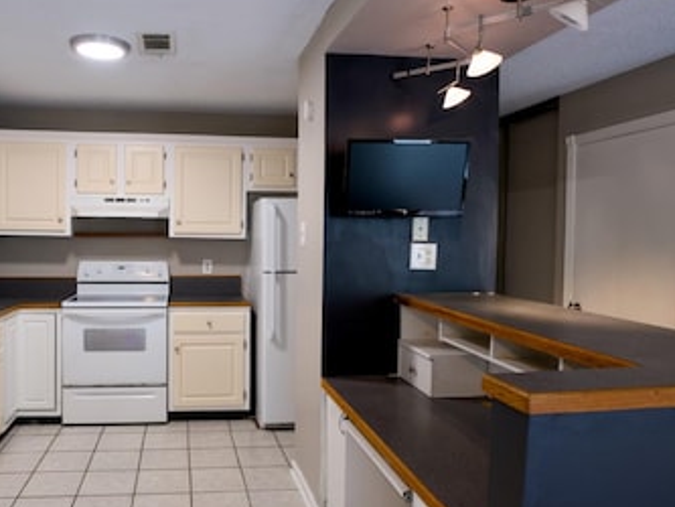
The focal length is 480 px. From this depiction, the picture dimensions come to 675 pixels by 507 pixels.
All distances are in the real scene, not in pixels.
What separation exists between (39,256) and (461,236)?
10.8ft

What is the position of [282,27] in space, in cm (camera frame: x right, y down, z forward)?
(-31, -114, 243)

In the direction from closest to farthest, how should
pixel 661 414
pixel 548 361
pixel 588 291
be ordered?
pixel 661 414 < pixel 548 361 < pixel 588 291

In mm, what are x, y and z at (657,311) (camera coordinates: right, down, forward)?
(1829, 349, 3462)

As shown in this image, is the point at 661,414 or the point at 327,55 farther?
the point at 327,55

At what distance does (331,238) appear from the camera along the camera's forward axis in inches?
92.5

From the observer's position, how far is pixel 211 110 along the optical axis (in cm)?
397

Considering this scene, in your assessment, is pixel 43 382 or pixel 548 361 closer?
pixel 548 361

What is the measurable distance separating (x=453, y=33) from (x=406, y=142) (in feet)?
1.58

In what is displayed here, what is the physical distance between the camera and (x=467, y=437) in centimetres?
171

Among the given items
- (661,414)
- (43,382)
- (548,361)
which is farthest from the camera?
(43,382)

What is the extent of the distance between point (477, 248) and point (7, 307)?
3.07 metres

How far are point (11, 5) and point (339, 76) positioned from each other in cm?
157

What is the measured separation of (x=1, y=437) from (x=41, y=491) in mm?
889

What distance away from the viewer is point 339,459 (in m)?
2.08

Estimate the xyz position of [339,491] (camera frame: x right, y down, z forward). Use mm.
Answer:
(-25, 1026, 2128)

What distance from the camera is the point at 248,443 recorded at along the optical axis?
3.33 metres

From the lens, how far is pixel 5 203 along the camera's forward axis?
3221 millimetres

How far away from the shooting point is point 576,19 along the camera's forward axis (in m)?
1.47

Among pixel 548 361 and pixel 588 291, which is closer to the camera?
pixel 548 361

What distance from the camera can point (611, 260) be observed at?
3.75 m

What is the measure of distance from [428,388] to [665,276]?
6.71 ft

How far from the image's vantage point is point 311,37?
8.47ft
